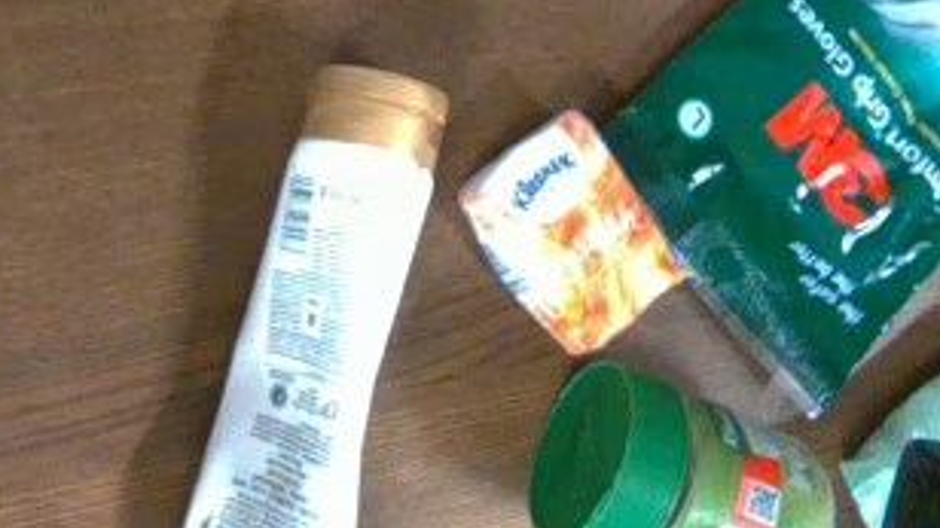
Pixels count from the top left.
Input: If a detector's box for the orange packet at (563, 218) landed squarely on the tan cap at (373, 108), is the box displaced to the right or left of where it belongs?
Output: left
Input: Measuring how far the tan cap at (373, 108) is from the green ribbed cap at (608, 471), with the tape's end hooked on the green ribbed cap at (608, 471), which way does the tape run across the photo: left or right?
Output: left
